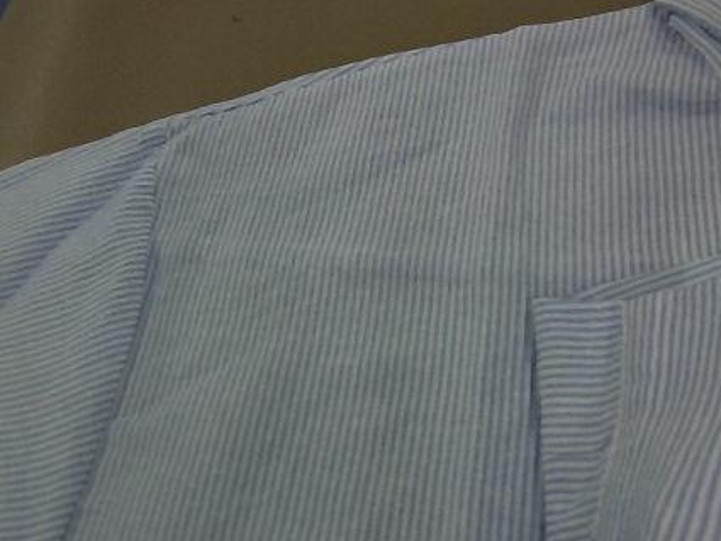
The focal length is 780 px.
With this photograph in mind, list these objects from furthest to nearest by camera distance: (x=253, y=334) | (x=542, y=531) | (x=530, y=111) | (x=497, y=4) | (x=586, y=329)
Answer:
(x=497, y=4), (x=530, y=111), (x=253, y=334), (x=586, y=329), (x=542, y=531)

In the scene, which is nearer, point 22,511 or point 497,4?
point 22,511

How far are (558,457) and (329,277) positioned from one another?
0.09 metres

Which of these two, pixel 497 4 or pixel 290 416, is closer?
pixel 290 416

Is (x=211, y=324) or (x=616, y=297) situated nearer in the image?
(x=616, y=297)

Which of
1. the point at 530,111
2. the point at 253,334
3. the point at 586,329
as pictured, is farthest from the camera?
the point at 530,111

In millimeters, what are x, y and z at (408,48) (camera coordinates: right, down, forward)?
(17, -81, 285)

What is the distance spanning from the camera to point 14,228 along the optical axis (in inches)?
10.81

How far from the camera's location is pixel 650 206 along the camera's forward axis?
0.23m

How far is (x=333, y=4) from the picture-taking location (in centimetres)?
30.6

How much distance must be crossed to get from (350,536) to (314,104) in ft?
0.49

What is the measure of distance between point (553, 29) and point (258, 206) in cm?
11.8

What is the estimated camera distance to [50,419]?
0.23 m

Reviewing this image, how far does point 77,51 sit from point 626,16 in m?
0.22

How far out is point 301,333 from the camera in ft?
0.76

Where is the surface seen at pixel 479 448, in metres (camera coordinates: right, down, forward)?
(0.030, 0.046, 0.201)

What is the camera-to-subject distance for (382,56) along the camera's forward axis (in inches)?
11.04

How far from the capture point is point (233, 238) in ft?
0.84

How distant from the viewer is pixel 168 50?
1.028ft

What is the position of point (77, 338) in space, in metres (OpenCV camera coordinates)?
(-0.089, 0.021, 0.245)

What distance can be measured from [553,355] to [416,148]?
0.283 feet

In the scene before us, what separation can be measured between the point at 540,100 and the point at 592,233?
0.177ft

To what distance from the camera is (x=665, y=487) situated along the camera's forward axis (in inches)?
7.04
